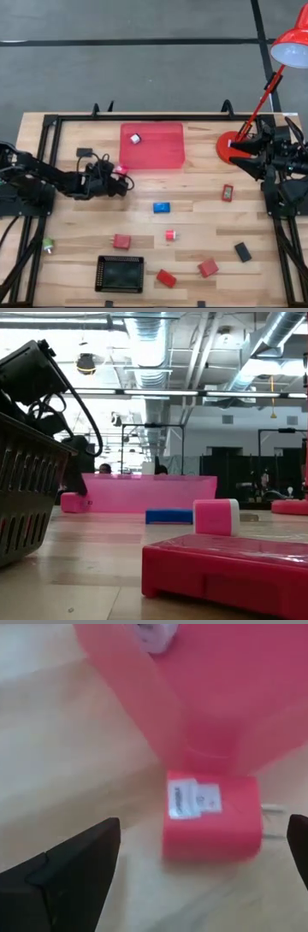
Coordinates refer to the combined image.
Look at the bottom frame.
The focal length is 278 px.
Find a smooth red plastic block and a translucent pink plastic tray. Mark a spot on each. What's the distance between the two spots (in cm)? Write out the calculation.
Smooth red plastic block: at (212, 816), depth ≈ 10.4 cm
Translucent pink plastic tray: at (266, 693), depth ≈ 19.3 cm
Offset in the image plane ≈ 8.8 cm
Depth offset = 19.3 − 10.4 = 8.9 cm
Distance = √(offset in the image plane² + depth offset²) = √(8.8² + 8.9²) = 12.5 cm
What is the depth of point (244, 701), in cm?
18.7
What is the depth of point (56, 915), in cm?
6.3
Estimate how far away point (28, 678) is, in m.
0.180
